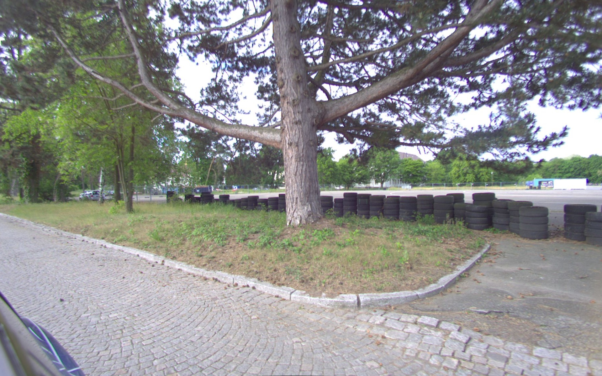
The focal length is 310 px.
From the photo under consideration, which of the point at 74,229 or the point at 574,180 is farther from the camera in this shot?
the point at 574,180

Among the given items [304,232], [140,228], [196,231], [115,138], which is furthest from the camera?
[115,138]

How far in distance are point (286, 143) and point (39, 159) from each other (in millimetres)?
26331

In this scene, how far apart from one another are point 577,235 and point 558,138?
3.58 metres

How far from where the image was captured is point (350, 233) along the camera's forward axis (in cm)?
685

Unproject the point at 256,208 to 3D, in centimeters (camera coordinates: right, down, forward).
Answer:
(-180, 94, 1415)

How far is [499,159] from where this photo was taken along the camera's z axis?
1012cm

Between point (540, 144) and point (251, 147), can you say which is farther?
point (251, 147)

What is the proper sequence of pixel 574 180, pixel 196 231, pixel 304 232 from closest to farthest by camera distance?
pixel 304 232
pixel 196 231
pixel 574 180

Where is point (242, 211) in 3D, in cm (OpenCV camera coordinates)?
(-278, 122, 1616)

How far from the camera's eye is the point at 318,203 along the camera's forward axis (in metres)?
7.92

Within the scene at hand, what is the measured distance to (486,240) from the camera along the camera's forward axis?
7404mm

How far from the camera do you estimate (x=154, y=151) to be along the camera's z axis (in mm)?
18855

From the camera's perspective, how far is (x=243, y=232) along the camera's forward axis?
26.8 ft

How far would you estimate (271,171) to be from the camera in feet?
50.5

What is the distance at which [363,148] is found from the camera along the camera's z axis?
13314mm

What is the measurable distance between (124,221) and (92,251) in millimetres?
4535

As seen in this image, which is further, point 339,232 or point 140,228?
point 140,228

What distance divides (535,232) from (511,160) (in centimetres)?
250

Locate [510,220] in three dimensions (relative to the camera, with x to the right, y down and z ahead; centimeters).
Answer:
(636, 97, 928)

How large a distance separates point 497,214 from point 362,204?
493 centimetres

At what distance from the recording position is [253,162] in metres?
14.5

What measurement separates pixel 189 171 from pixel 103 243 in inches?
475
